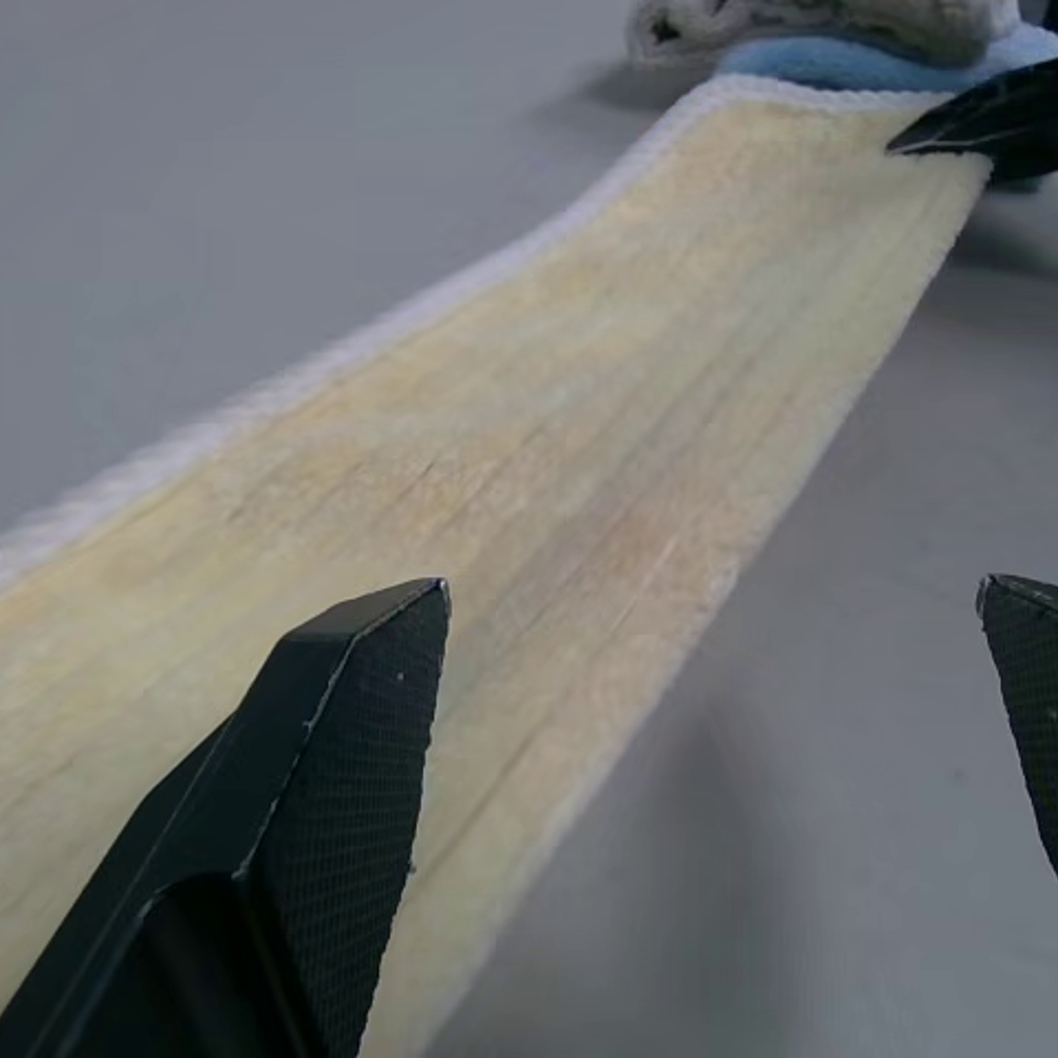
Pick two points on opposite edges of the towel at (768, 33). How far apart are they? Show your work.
Actual size: about 15.8 cm
Edges: (629, 33), (1010, 33)
Apparent size = 1010 - 629 = 381 px
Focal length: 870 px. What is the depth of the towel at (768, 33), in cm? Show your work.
Depth = focal length * actual size / apparent size = 870 * 15.8 / 381 = 36.1 cm
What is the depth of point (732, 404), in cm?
21.4
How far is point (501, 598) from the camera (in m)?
0.161
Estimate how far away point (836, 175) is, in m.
0.290
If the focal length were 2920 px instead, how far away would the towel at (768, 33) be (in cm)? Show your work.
Depth = focal length * actual size / apparent size = 2920 * 15.8 / 381 = 121.1 cm
